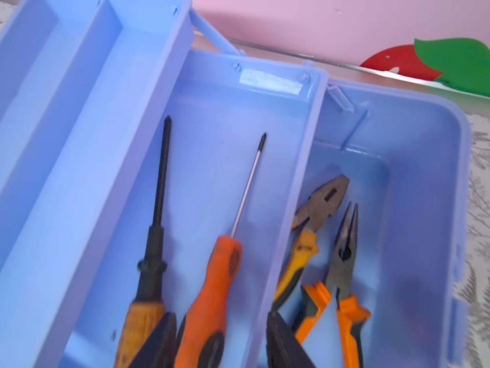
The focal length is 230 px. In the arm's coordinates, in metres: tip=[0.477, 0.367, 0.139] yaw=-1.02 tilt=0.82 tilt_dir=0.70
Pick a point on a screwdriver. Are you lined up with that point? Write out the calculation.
Screwdriver: at (201, 333)
Where the gripper would land if lowered vertically: (226, 316)
Gap right in the image: about -0.012 m
Gap up in the image: about -0.007 m
Image right, in the arm's axes = (cos(yaw), sin(yaw)) = (cos(-1.02), sin(-1.02)) = (0.523, -0.852)
Image up, in the arm's axes = (-sin(yaw), cos(yaw)) = (0.852, 0.523)
Move = gap right * image right + gap up * image up = -0.012 * (0.523, -0.852) + (-0.007) * (0.852, 0.523) = (-0.012, 0.007) m
Goal = tip + move = (0.477, 0.367) + (-0.012, 0.007) = (0.465, 0.374) m
Length of the move = sqrt((-0.012)^2 + 0.007^2) = 0.014 m
Lined up (within 0.02 m)? 0.014 < 0.02, so yes
